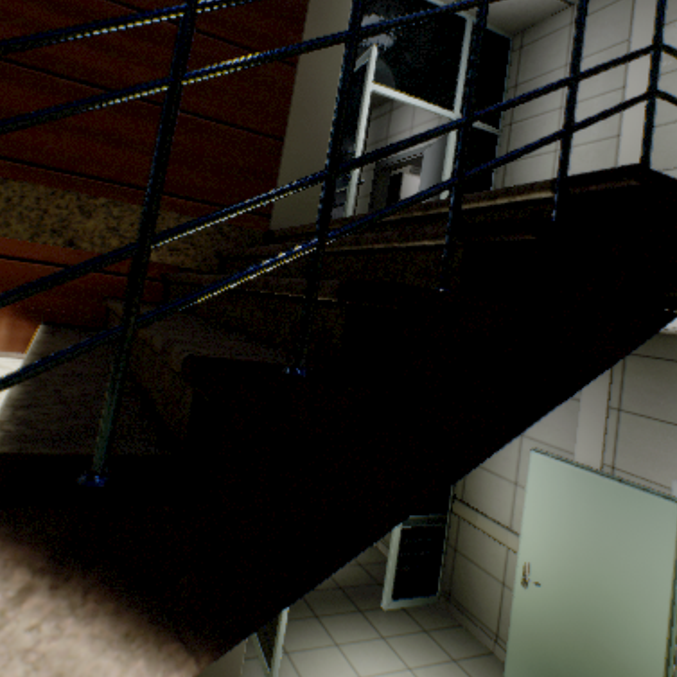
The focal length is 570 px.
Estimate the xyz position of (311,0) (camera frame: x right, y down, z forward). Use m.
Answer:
(-0.18, -2.22, 3.50)

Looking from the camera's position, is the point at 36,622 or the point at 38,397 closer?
the point at 36,622

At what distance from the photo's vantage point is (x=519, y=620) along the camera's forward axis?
217 inches

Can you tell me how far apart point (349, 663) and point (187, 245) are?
4.19 m

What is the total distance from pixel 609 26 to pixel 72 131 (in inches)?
201

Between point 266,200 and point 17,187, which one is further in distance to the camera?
point 17,187

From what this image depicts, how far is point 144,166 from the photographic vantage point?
327 centimetres

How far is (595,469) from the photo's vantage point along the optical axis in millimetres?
4985

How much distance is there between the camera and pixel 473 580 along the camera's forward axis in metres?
6.47

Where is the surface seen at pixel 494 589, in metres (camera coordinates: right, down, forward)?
(1.62, 2.48, 6.16)

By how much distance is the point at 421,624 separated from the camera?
254 inches

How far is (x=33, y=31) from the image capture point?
2964 millimetres

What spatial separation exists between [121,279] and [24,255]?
0.48 meters

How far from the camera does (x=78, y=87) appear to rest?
3084 millimetres

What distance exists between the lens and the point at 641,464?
15.4ft

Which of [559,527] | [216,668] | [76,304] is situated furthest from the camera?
[559,527]

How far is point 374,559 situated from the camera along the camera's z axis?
311 inches

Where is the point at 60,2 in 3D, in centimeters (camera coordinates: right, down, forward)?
(-149, -182, 299)

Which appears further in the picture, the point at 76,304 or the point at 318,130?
the point at 318,130

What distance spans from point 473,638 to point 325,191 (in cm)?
639

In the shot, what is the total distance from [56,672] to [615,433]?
4.97 metres

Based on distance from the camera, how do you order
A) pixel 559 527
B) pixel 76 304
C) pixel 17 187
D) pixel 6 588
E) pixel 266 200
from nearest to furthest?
pixel 6 588, pixel 266 200, pixel 17 187, pixel 76 304, pixel 559 527

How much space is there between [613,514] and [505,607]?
5.95 ft
